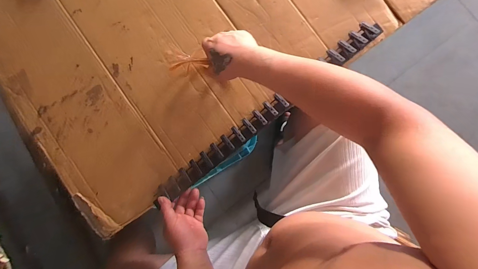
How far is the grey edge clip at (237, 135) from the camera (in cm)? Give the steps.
Opposite edges: (232, 127), (244, 142)
Real size ≈ 4.0 cm
Size in the image = √((244 - 232)² + (142 - 127)²) = 19 px
Focal length ≈ 250 px
Distance = focal length × real size / size in the image = 250 × 4.0 / 19 = 52.6 cm
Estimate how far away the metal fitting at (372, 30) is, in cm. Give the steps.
Opposite edges: (361, 22), (374, 39)
Real size ≈ 4.3 cm
Size in the image = √((374 - 361)² + (39 - 22)²) = 21 px
Distance = focal length × real size / size in the image = 250 × 4.3 / 21 = 51.2 cm
